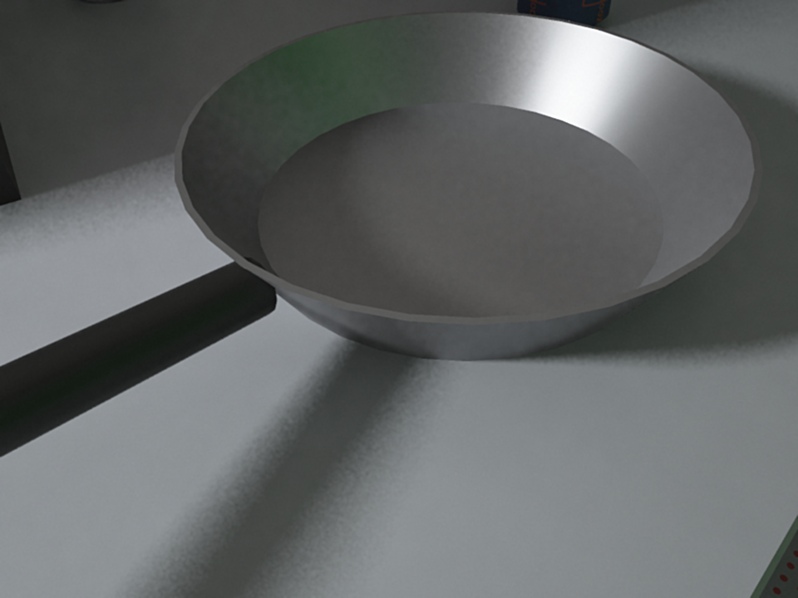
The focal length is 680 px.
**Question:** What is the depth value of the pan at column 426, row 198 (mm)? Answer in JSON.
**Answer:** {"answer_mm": 322}

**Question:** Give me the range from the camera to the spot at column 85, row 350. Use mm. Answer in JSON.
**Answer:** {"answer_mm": 190}

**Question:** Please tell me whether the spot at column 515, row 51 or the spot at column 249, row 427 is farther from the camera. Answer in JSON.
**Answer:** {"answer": "spot at column 515, row 51"}

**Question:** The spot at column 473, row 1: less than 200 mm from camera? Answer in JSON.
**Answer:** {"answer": false}

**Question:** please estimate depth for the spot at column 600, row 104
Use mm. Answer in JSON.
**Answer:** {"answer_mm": 355}

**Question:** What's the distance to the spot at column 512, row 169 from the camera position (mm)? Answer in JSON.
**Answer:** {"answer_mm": 337}

